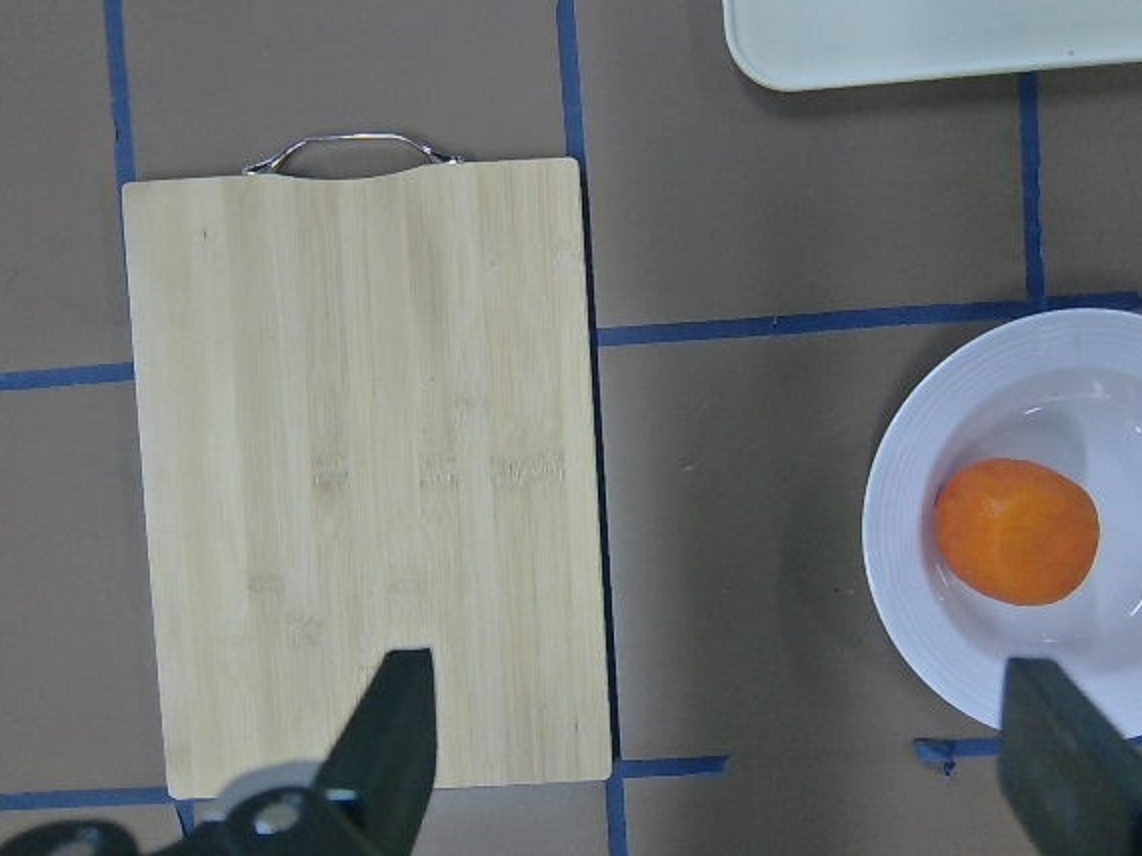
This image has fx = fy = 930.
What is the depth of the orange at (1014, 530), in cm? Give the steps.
Actual size ≈ 6.7 cm
Endpoints: (983, 593), (1045, 469)
Size in pixels = √((1045 - 983)² + (593 - 469)²) = 139 px
Depth = focal length × actual size / size in pixels = 930 × 6.7 / 139 = 44.8 cm
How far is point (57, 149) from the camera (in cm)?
50.5
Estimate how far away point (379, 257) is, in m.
0.49
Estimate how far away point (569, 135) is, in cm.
50.0
